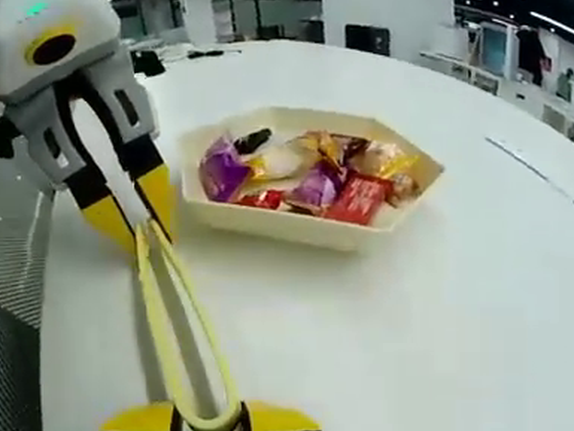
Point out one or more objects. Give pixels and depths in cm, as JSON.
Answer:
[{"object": "shallow cream tray", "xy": [307, 234], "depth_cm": 17.5}, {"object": "white bench", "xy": [456, 391], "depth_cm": 11.9}]

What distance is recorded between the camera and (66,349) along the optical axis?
123mm

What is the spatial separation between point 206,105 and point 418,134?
0.32 meters

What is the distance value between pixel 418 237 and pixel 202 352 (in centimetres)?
16.2

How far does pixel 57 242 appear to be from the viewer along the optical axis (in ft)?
0.64

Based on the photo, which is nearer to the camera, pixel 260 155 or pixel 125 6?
pixel 260 155

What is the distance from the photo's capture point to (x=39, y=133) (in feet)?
0.44

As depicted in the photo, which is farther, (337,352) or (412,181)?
(412,181)

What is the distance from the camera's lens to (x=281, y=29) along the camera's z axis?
4976mm

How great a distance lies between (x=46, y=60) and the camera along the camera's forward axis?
0.11 meters

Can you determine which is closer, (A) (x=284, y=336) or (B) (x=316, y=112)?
(A) (x=284, y=336)

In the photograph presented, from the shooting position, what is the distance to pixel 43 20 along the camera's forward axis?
8.9 cm

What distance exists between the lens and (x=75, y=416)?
3.74 inches

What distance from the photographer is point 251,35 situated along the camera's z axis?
5.20 meters

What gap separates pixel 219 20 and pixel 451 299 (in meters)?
6.34

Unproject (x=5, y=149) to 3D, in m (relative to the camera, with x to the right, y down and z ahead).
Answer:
(-0.176, -0.053, 0.141)

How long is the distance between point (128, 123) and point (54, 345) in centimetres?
13.5

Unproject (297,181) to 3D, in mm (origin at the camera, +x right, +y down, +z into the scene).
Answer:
(9, -27, 248)
